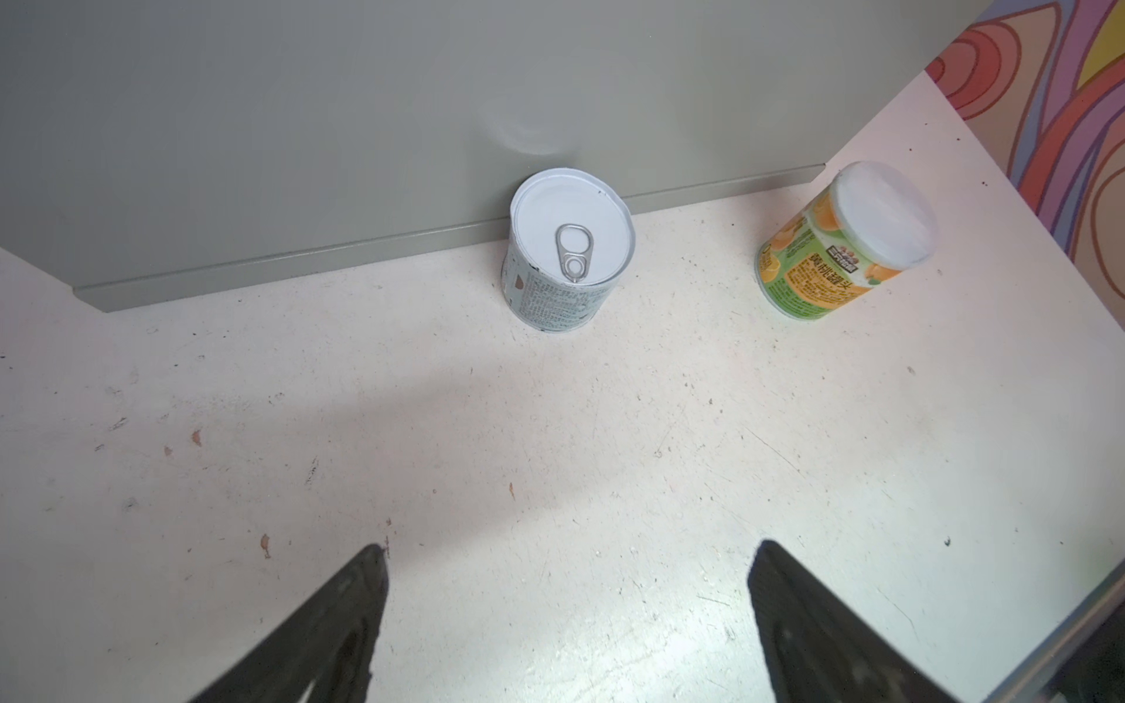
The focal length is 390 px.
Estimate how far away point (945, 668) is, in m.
0.252
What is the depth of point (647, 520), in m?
0.240
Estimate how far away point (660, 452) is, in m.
0.257
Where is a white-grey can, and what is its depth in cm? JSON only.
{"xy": [572, 240], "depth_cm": 22.2}
